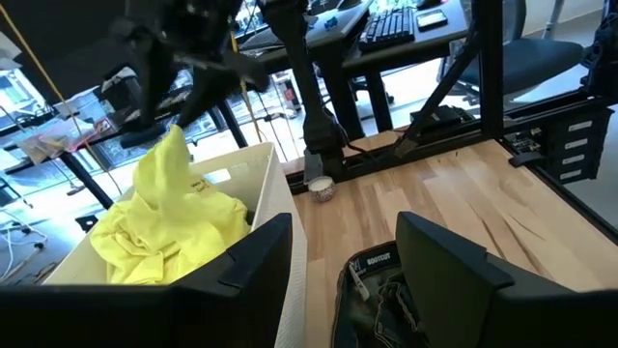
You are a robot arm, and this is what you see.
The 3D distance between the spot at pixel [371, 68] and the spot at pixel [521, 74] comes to 104.6 centimetres.
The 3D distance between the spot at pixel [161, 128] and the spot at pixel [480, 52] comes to 307.0 centimetres.
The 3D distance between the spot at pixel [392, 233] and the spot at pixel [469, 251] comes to 53.1 centimetres.
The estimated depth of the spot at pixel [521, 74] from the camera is 153.3 centimetres.
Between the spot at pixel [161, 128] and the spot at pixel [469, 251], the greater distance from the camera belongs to the spot at pixel [161, 128].
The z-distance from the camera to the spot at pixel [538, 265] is 44.5 centimetres.
